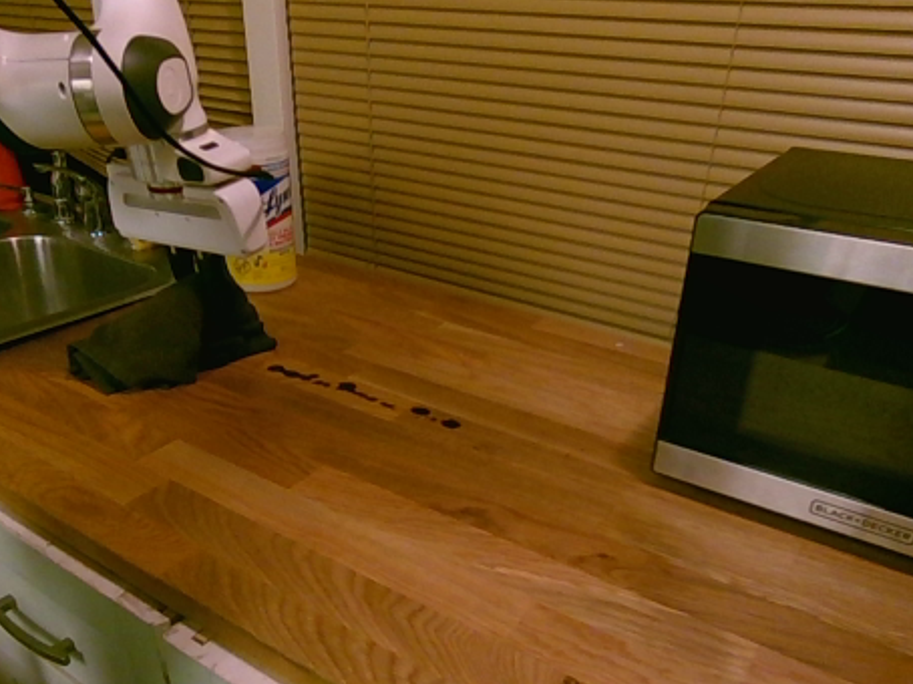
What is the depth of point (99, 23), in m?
0.679
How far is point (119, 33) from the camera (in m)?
0.665
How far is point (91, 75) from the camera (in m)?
0.658
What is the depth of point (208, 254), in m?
0.856
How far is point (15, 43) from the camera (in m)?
0.672
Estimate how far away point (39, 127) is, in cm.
68.9
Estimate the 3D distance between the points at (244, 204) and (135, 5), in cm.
19.0
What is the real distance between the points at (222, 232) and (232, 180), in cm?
5.3
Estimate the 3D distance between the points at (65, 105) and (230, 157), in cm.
15.9
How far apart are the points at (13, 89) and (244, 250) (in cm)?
24.0
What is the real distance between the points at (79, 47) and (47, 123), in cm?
7.0
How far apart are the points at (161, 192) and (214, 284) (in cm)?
11.3
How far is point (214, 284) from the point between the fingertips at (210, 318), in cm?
5.6
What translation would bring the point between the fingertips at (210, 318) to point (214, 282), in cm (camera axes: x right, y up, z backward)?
1.6, 3.3, 4.5
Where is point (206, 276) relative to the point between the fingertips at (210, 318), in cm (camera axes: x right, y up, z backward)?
0.9, 3.9, 5.2
